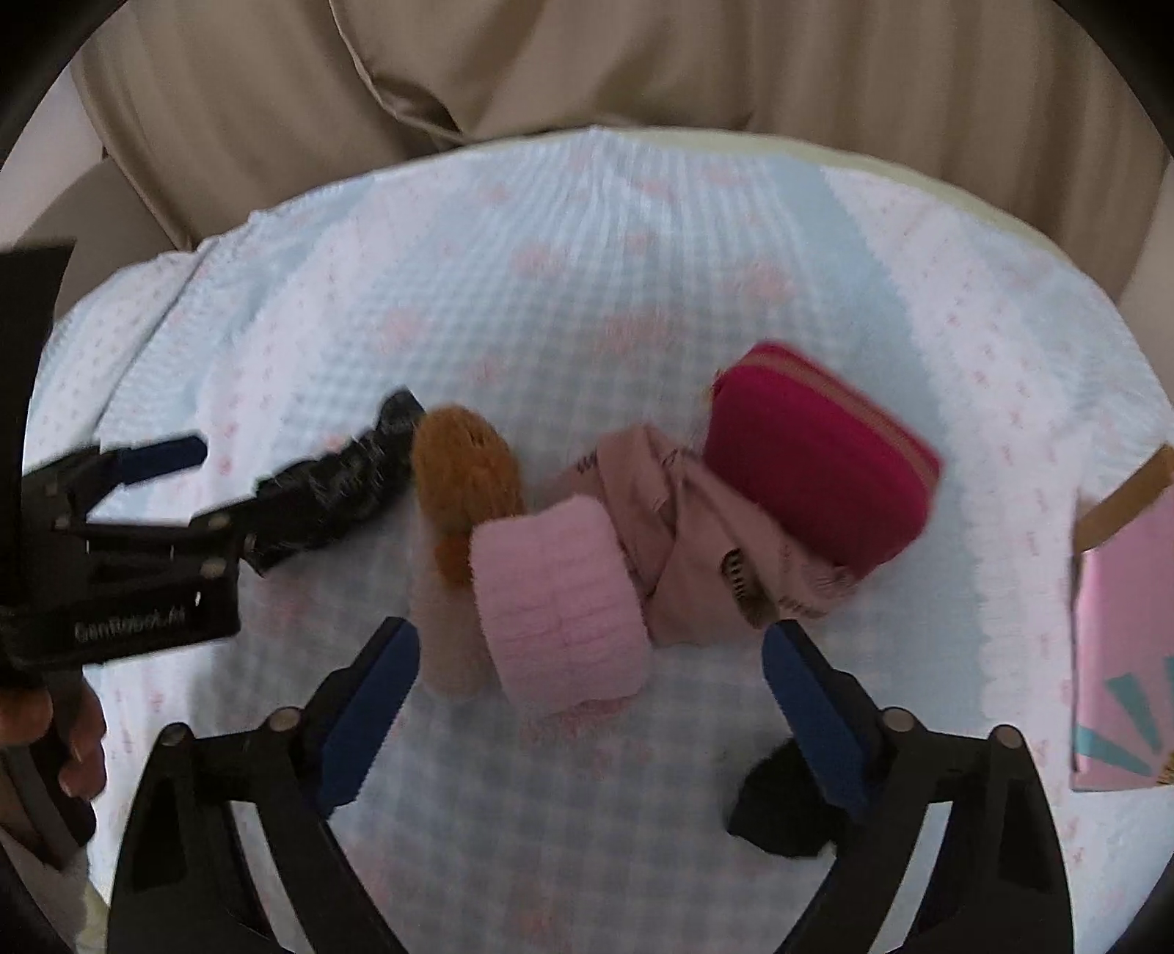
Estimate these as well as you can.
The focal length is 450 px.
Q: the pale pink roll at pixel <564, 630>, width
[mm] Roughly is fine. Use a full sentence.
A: Side to side, the width of the pale pink roll at pixel <564, 630> is about 45 mm.
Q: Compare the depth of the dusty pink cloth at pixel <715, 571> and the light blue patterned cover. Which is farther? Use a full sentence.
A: In this photo, of the dusty pink cloth at pixel <715, 571> and the light blue patterned cover, the more distant one is the light blue patterned cover.
